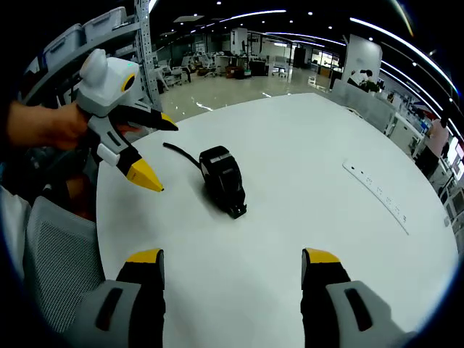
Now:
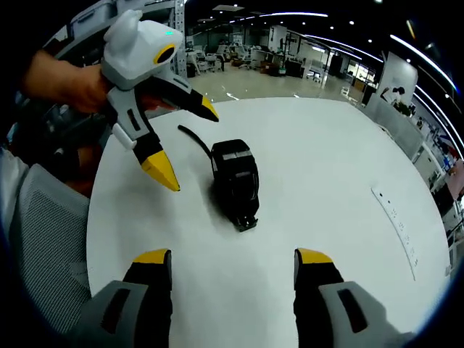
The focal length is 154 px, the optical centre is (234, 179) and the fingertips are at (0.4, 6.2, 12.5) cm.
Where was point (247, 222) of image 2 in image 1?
[239, 209]
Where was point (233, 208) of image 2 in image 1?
[225, 200]
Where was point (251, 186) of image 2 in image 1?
[236, 180]
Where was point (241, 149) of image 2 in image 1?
[222, 153]
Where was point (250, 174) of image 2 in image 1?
[233, 170]
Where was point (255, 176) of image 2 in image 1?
[237, 171]
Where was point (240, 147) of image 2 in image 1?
[221, 151]
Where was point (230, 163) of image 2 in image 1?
[217, 164]
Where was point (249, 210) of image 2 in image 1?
[238, 200]
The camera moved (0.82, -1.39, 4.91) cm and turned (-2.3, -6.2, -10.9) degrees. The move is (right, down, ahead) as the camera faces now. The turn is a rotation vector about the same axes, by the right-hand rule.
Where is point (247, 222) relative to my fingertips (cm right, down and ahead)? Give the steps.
Same point in image 1: (239, 209)
Lens distortion: small
Without the rotation = (239, 209) rotated by (2.3, 6.2, 10.9) degrees = (250, 205)
Shift in y = 205 - 222 = -17 px
Pixels from centre = 205 - 179 = 26 px
Depth = (focal length * move down - pixels from centre * move ahead) / shift = (154 * (-1.39) - 26 * 4.91) / (-17) = (-214.06 - 127.66) / (-17) = -341.72 / (-17) = 20.1 cm
Right of the camera = (x - centre x) * depth / focal length = (247 - 234) * 20.1 / 154 = 1.7 cm
Down from the camera = (y - centre y) * depth / focal length = (222 - 179) * 20.1 / 154 = 5.6 cm
From the fingertips = (right, down, depth) - fingertips = (1.7, 5.6, 20.1) - (0.4, 6.2, 12.5) = (1.3, -0.6, 7.6) cm
If I closed now, would that point be between the fingertips? no
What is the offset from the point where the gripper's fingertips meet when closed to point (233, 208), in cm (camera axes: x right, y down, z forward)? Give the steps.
Same point in image 1: (225, 200)
Lens distortion: small
Without the rotation = (225, 200) rotated by (2.3, 6.2, 10.9) degrees = (238, 193)
Shift in y = 193 - 208 = -15 px
Pixels from centre = 193 - 179 = 14 px
Depth = (focal length * move down - pixels from centre * move ahead) / shift = (154 * (-1.39) - 14 * 4.91) / (-15) = (-214.06 - 68.74) / (-15) = -282.8 / (-15) = 18.9 cm
Right of the camera = (x - centre x) * depth / focal length = (233 - 234) * 18.9 / 154 = -0.1 cm
Down from the camera = (y - centre y) * depth / focal length = (208 - 179) * 18.9 / 154 = 3.6 cm
From the fingertips = (right, down, depth) - fingertips = (-0.1, 3.6, 18.9) - (0.4, 6.2, 12.5) = (-0.5, -2.6, 6.4) cm
If I closed now, would that point be between the fingertips? no
